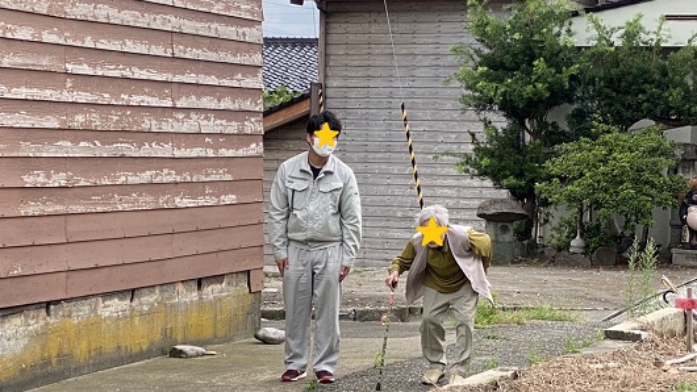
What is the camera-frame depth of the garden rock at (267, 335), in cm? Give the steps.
Opposite edges: (253, 335), (285, 337)
Real span across the line of sight ≈ 27.1 cm
Apparent span = sqrt((285 - 253)^2 + (337 - 335)^2) = 32 px
Focal length ≈ 1520 px
Depth = focal length * real span / apparent span = 1520 * 27.1 / 32 = 1287.2 cm
